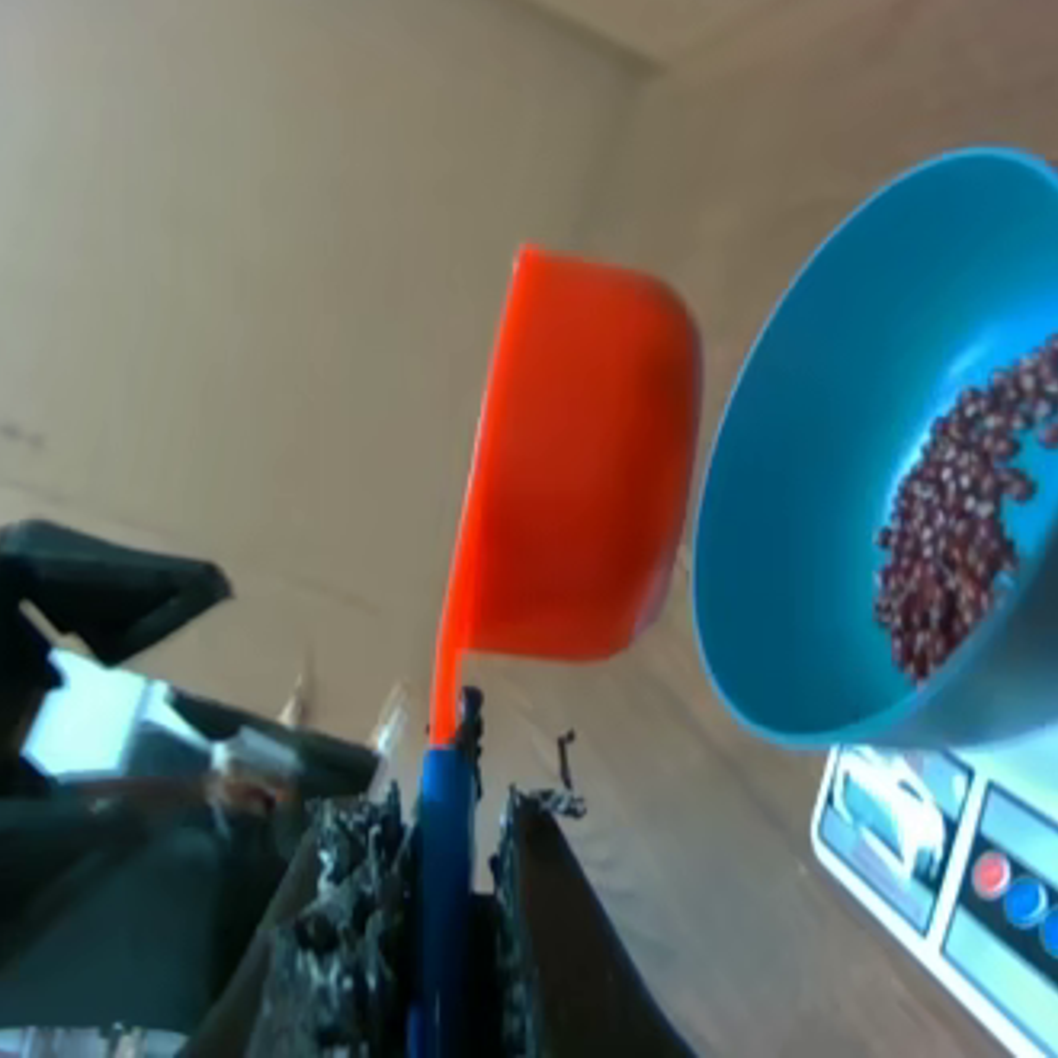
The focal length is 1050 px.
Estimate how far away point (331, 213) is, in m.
1.01
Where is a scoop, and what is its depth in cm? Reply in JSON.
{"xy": [591, 405], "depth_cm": 12.5}
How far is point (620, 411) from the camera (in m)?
0.12
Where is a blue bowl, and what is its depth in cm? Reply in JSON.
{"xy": [976, 261], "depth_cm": 31.1}
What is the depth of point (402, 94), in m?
1.00
